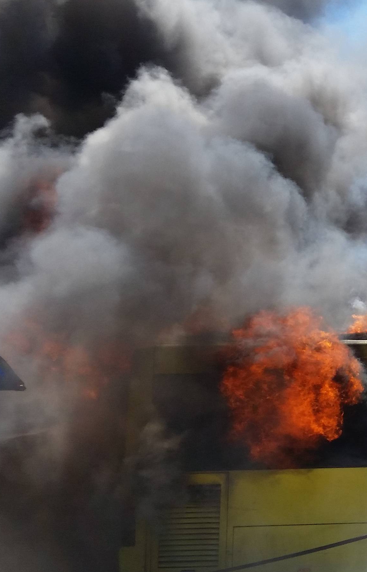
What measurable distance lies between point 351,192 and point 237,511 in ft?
44.4

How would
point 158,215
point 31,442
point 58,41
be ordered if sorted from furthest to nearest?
point 58,41
point 158,215
point 31,442

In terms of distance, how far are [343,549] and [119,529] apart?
1.71m

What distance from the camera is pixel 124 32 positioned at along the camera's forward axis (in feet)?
58.3

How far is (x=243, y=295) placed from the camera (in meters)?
9.95

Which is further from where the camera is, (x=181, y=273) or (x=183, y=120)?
(x=183, y=120)

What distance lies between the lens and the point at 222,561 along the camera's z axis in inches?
294

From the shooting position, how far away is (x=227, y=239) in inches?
433

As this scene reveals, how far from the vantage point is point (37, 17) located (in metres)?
17.1

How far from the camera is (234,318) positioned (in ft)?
31.2

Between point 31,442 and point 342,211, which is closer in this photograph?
point 31,442

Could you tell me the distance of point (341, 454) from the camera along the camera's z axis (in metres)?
7.66

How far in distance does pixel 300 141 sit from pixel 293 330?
30.7ft

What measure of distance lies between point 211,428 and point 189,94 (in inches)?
412

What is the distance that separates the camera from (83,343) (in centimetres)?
933

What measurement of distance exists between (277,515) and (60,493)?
80.1 inches

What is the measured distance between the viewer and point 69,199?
11.4 metres

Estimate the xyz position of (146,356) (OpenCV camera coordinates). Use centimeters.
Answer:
(-29, 55, 805)

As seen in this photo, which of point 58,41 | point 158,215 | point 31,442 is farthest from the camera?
point 58,41

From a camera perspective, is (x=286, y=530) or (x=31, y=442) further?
(x=31, y=442)

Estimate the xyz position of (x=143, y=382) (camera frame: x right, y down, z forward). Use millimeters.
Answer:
(-304, 741, 7971)

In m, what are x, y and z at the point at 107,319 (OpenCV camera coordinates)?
(-0.68, 0.30, 9.42)

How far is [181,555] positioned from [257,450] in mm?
932
